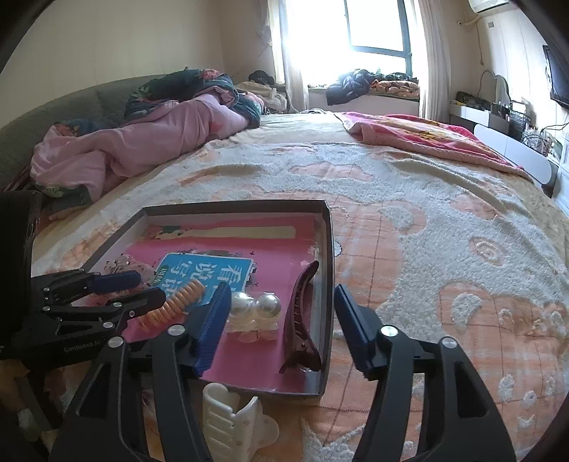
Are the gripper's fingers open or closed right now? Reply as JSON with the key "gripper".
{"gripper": "open"}
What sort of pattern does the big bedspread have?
The bedspread has a printed pattern of cartoon-like figures in pale pinkish and grey tones.
Distance of the orange ridged hair clip at 177,302 from the lens? Reply in plain English.
Its depth is about 166 mm.
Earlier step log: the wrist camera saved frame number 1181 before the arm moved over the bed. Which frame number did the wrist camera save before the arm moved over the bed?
The wrist camera saved frame number 1181.
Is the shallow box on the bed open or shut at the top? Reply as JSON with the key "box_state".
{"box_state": "open"}
Can you tell how far the shallow box at 328,248 is from the camera? Reply in plain English.
Looks like 203 mm.
